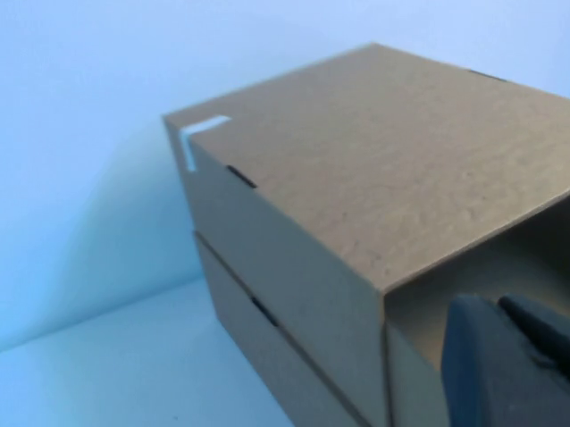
1. How far is the spot at column 504, row 115 from me, looking through this camera in meters?
0.305
2. Say the depth of the spot at column 155, row 200. [meters]
0.509
3. From the camera's point of view, is the spot at column 444, row 159 or the spot at column 125, row 147 farther away?
spot at column 125, row 147
4. Estimate the distance from the camera to the spot at column 553, row 401. [meters]
0.077
5. Find the distance between the spot at column 339, row 172 and the camera. [meters]
0.278
